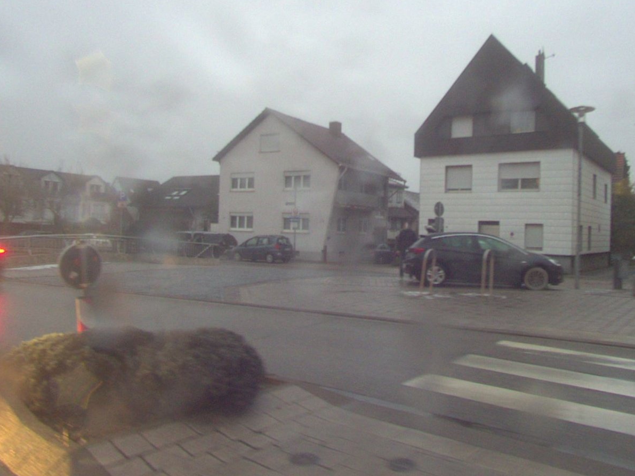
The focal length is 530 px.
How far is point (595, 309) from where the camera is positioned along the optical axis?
31.7 feet

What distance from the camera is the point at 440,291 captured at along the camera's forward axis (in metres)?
13.0

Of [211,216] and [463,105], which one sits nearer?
[463,105]

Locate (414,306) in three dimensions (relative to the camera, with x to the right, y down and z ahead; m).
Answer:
(1.88, 1.28, 10.28)

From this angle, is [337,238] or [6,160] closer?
[337,238]

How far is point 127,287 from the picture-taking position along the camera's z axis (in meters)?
5.37

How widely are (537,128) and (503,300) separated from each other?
19.3m

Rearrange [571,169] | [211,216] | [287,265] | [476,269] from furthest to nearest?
[211,216], [287,265], [571,169], [476,269]

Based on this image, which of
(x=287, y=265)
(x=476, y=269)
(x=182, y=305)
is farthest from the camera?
(x=287, y=265)

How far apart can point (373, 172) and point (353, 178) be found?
4.94 ft

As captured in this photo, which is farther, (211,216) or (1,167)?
(1,167)

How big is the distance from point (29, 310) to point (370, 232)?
31405 millimetres

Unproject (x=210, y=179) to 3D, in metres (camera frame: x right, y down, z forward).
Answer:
(-12.21, -6.50, 61.12)

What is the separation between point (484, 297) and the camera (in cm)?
1172

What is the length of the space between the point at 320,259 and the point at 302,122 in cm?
1123

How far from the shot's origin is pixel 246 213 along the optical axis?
37953mm

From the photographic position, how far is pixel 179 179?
2530 inches

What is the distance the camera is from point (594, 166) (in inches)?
1201

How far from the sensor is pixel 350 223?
37590 millimetres

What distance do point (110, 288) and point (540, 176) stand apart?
26.1 m

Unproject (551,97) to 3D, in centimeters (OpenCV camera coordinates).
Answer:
(1207, -705, 2669)

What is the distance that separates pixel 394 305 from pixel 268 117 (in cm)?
2852

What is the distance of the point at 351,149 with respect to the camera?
136 ft
